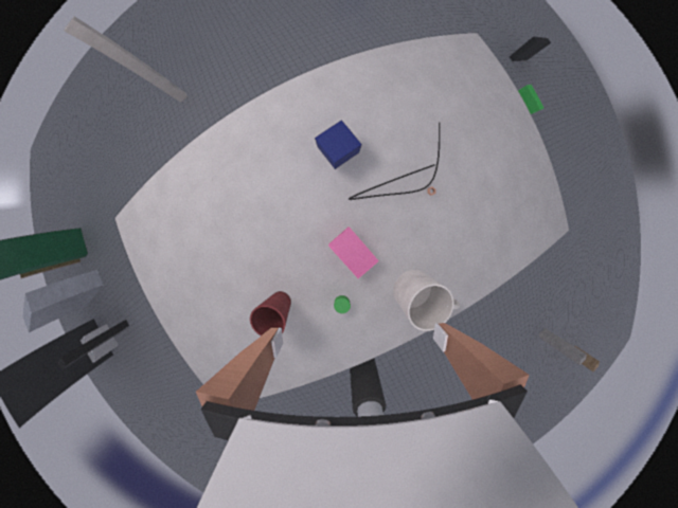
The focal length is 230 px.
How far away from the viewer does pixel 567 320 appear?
1508mm

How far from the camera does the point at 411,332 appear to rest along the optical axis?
19.37 inches

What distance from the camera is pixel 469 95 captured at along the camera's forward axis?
40.3 cm

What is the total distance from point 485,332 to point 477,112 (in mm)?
1662

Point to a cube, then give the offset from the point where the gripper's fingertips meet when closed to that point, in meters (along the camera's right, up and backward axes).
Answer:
[338,144], offset (-0.014, 0.242, -0.233)

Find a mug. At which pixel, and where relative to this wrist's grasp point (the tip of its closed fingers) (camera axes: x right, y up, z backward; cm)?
[426, 302], offset (17.6, -5.3, -33.1)

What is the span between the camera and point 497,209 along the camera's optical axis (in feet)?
1.466

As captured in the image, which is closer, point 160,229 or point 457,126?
point 457,126

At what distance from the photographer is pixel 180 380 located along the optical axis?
1.573m

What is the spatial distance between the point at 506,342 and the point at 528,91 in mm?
1914

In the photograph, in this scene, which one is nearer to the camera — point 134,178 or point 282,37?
point 282,37

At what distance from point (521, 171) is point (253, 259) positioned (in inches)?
26.73

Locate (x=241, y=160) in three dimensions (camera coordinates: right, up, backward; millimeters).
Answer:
(-207, 198, -430)

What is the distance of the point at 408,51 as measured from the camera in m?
0.386

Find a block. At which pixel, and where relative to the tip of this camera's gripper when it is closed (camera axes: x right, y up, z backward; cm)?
(353, 252), offset (1.3, 5.5, -29.1)

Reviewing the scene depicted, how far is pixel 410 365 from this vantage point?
1.523 m

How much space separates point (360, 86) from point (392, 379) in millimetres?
1771

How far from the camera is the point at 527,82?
115.1cm

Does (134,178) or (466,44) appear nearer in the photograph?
(466,44)

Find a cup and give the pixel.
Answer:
(269,315)

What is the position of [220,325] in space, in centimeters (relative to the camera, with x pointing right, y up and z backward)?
(-28.4, -17.2, -48.9)

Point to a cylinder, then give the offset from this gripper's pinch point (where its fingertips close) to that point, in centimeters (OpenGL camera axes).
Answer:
(341,304), offset (-0.8, -4.9, -31.8)
